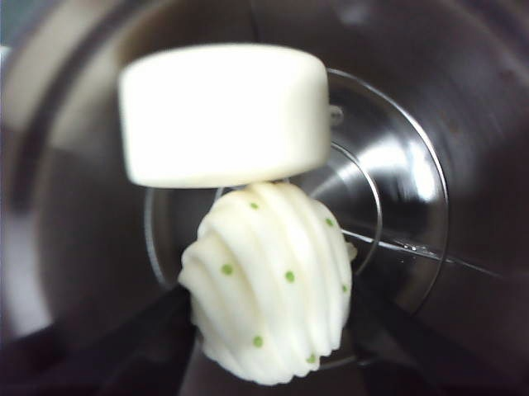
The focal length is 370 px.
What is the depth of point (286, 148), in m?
0.099
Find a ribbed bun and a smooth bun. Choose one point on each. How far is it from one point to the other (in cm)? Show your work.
Ribbed bun: at (272, 289), depth ≈ 9.3 cm
Smooth bun: at (224, 111), depth ≈ 9.3 cm
Difference in the image plane ≈ 4.6 cm
Depth difference = 9.3 − 9.3 = 0.0 cm
Straight-line distance = √(difference in the image plane² + depth difference²) = √(4.6² + 0.0²) = 4.6 cm
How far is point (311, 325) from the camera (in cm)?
9.6
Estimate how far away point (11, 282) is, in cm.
9.7
